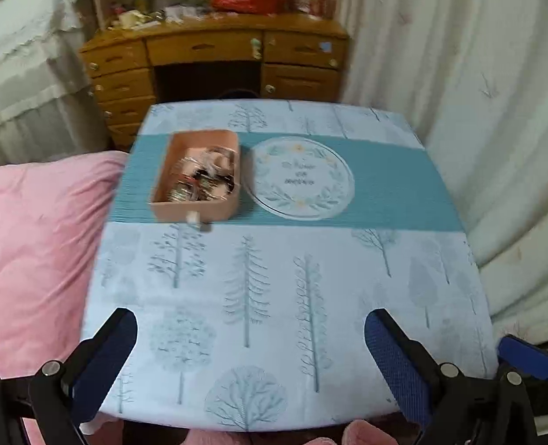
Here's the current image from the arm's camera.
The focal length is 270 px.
camera range to pixel 404,152 = 22 inches
more distant: pixel 60,158 or pixel 406,284 = pixel 60,158
pixel 302,56 depth value = 38 inches
pixel 156,337 depth from viewpoint = 12 inches
pixel 220,370 z distance from camera = 12 inches
